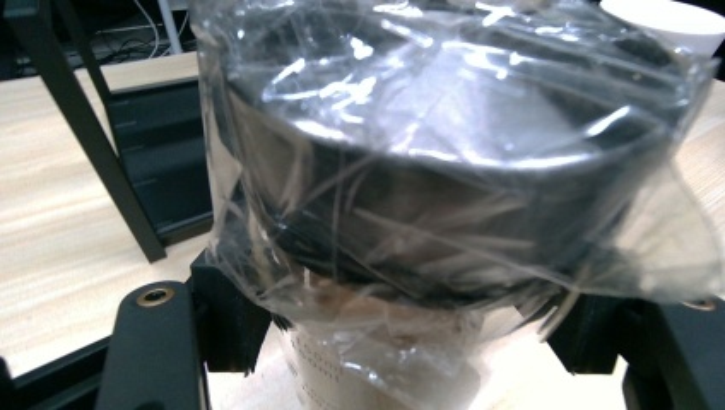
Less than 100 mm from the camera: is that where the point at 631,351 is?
Yes
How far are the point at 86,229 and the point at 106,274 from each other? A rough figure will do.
Approx. 51 mm
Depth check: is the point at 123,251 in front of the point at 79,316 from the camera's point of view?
No
